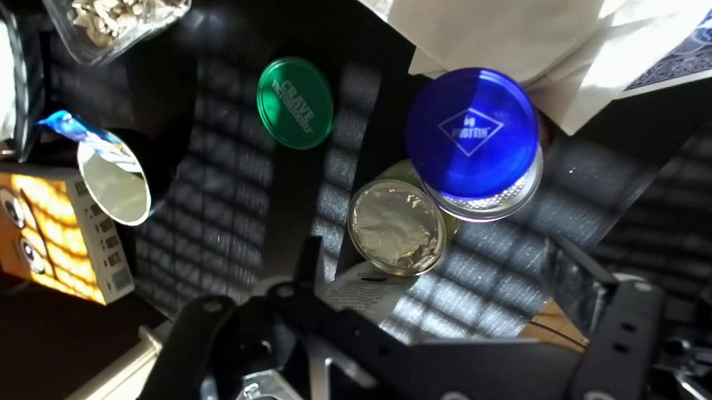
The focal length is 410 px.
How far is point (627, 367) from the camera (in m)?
0.078
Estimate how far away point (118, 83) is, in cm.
51.0
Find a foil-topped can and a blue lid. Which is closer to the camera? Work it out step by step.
Foil-topped can: pixel (397, 227), depth: about 32.9 cm
Blue lid: pixel (473, 134), depth: about 20.8 cm
Depths: 20.8 < 32.9
Closer to the camera: blue lid
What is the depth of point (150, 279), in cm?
64.5
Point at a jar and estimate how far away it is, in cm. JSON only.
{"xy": [501, 205], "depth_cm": 27.6}
